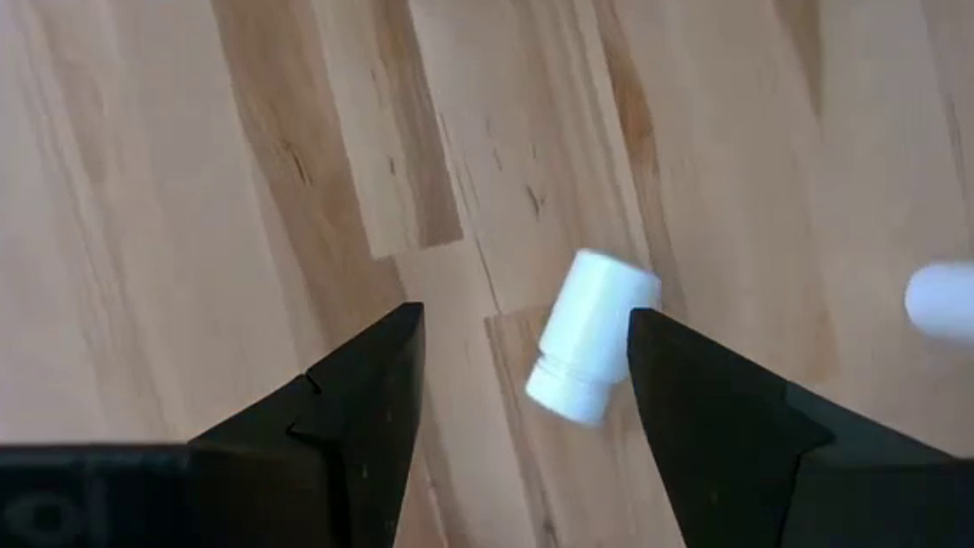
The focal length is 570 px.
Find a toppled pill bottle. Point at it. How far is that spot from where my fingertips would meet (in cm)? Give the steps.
Where the fingertips would meet: at (536, 337), depth ≈ 11.0 cm
Toppled pill bottle: at (592, 339), depth ≈ 24.8 cm
Forward = object depth - fingertip depth = 24.8 - 11.0 = 13.8 cm
Right of the fingertips ≈ 3.7 cm
Down from the fingertips ≈ 2.5 cm
Total distance = √(forward² + right² + down²) = √(13.8² + 3.7² + 2.5²) = 14.5 cm
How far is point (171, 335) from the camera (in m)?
0.270
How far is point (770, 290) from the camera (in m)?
0.311
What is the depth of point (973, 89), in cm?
32.3
